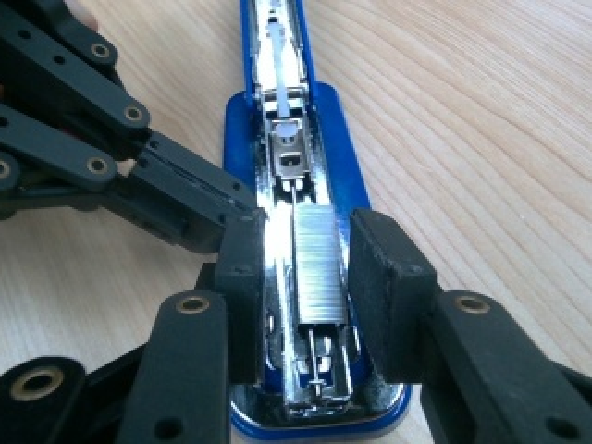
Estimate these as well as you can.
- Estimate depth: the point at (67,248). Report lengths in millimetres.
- 152mm
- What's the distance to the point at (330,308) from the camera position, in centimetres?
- 9.5cm
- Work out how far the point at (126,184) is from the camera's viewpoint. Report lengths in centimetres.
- 10.9cm
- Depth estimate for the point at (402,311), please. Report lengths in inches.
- 2.7in
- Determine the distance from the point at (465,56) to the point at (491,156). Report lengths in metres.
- 0.058m
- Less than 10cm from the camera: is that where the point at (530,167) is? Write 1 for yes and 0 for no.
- 0
